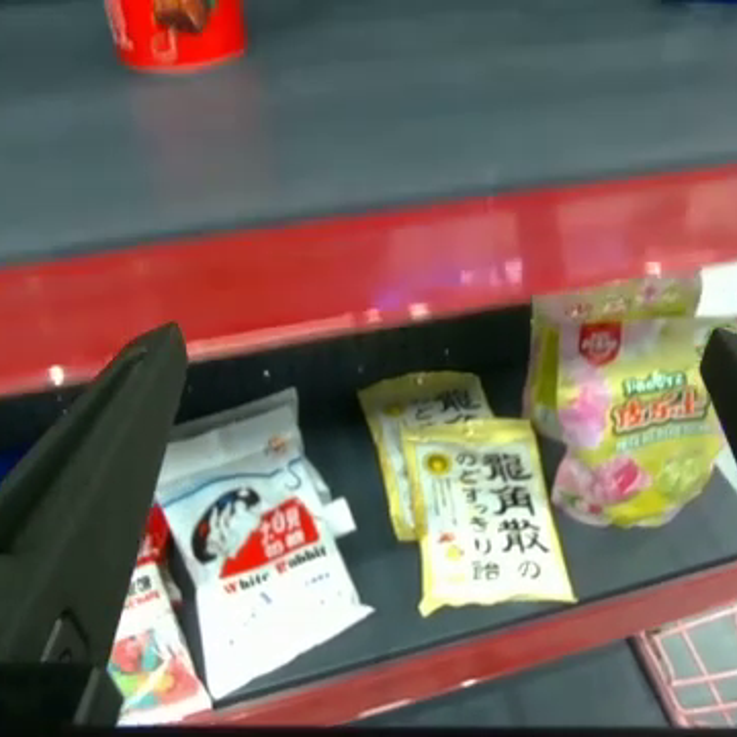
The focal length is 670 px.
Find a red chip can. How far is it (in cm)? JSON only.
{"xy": [175, 33], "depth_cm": 32.3}
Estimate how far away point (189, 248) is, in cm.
22.9
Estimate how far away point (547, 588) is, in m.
0.572
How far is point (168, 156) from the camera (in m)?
0.269
